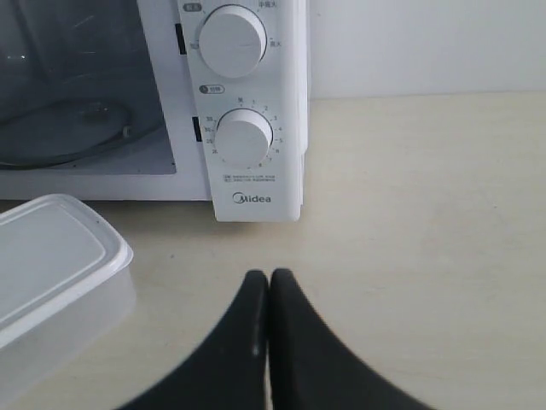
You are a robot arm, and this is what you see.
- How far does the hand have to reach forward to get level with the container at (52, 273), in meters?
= 0.167
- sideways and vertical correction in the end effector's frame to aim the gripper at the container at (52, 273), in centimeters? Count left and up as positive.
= 15.6, -9.4
